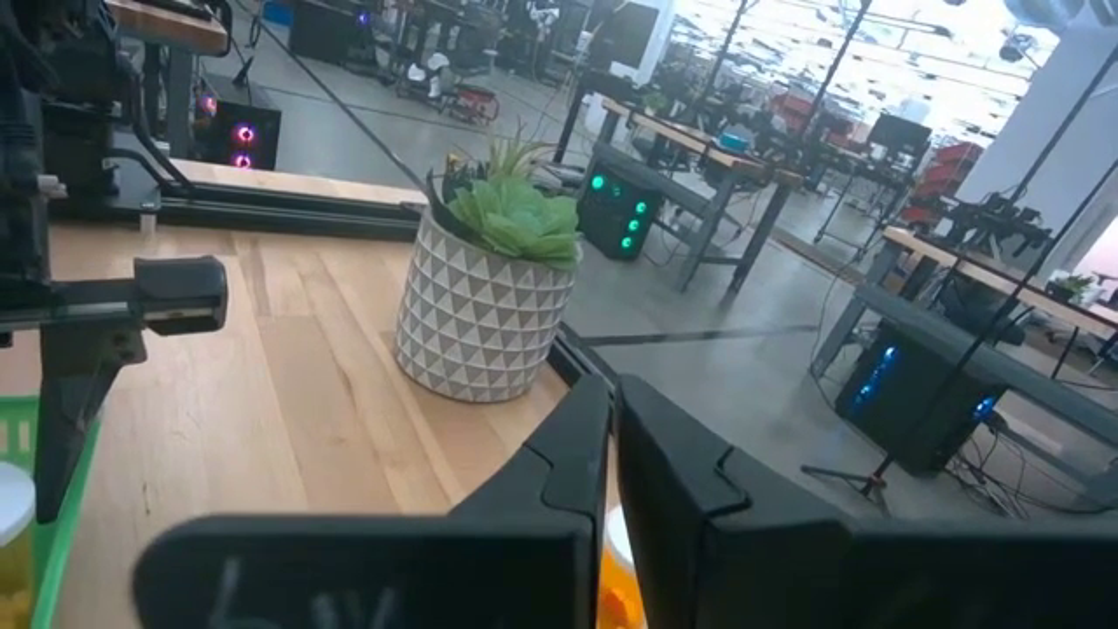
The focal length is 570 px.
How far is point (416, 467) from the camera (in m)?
0.372
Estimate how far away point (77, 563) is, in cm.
25.3
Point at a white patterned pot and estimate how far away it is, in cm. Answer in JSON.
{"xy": [483, 304], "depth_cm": 41.1}
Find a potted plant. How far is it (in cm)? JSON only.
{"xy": [498, 254], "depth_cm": 40.1}
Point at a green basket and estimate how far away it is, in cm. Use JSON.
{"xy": [53, 561], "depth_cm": 20.8}
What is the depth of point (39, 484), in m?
0.214
